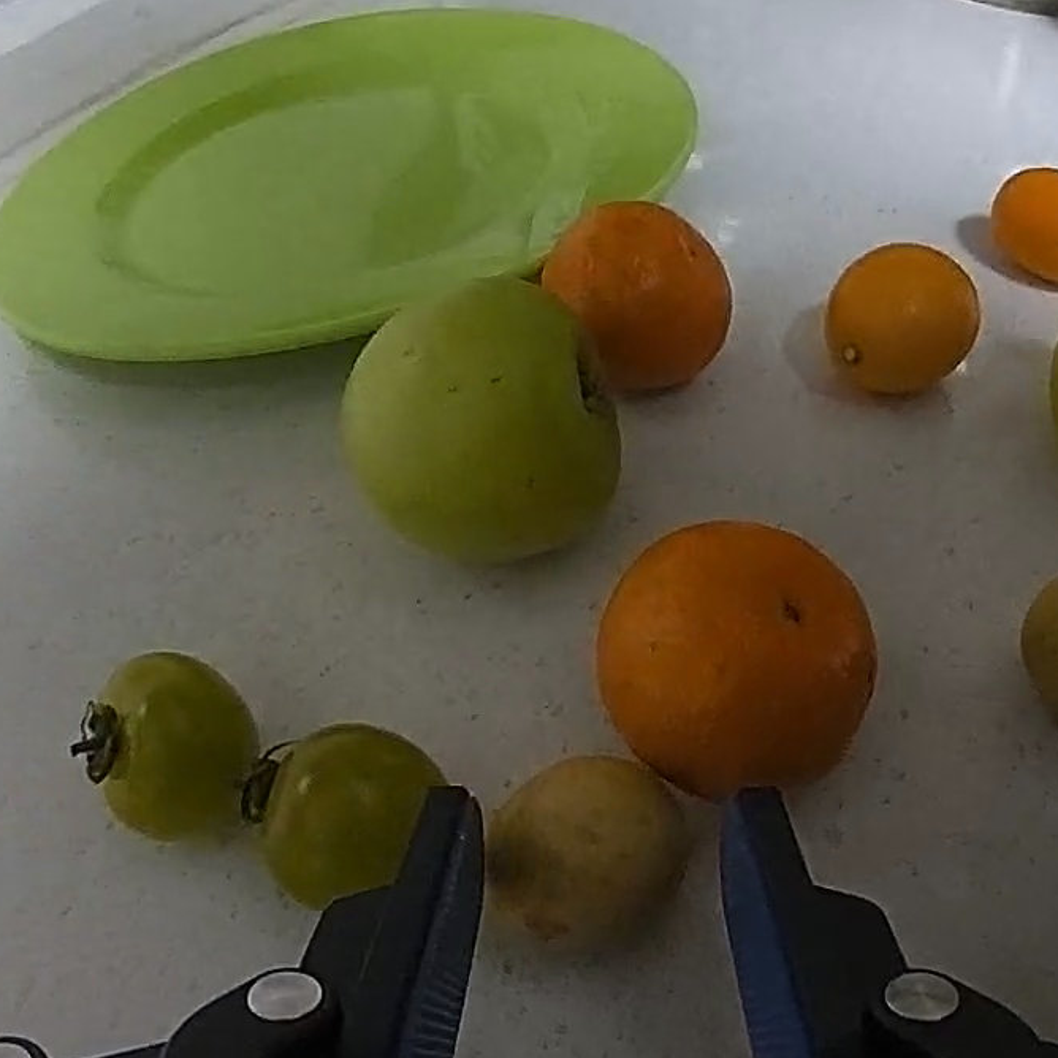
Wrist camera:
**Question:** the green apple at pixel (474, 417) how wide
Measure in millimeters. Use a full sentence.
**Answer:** Side to side, the width of the green apple at pixel (474, 417) is about 44 millimeters.

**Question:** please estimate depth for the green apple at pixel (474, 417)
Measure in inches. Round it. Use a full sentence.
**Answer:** From the viewpoint of this photo, the green apple at pixel (474, 417) is 6 inches away.

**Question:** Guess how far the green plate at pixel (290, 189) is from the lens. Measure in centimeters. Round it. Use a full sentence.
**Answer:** The range from the camera to the green plate at pixel (290, 189) is 27 centimeters.

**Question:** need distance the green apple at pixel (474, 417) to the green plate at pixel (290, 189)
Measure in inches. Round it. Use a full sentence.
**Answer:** distance from the green apple at pixel (474, 417) to the green plate at pixel (290, 189) is roughly 7 inches

